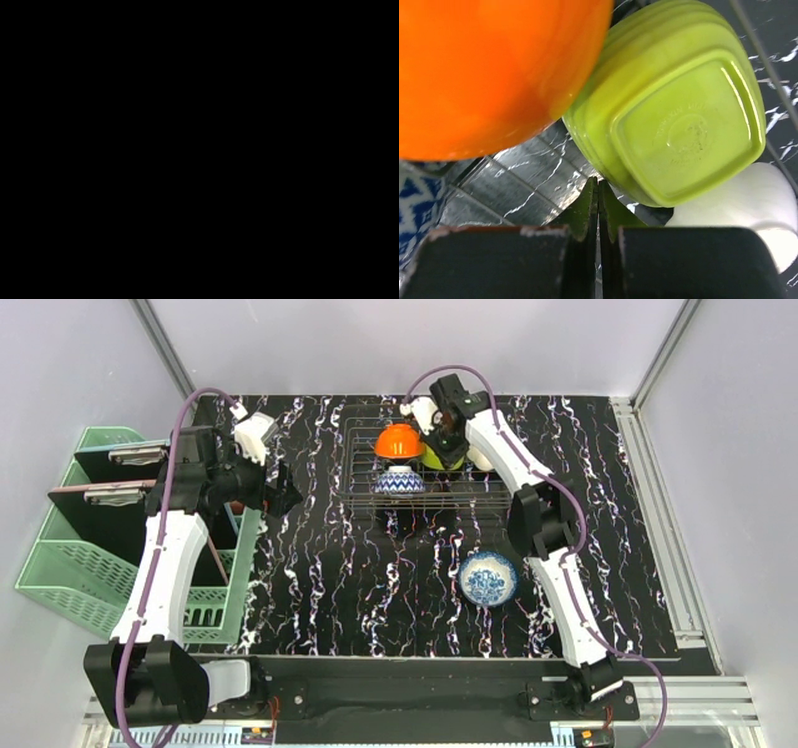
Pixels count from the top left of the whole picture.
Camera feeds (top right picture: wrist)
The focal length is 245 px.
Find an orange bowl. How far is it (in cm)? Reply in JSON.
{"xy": [492, 68], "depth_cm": 6.0}
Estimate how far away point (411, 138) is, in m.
0.064
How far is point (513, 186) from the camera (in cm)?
18.4
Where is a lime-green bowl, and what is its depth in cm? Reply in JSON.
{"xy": [679, 118], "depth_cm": 10.4}
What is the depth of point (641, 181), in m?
0.110
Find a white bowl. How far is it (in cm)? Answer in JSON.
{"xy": [767, 205], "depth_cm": 14.6}
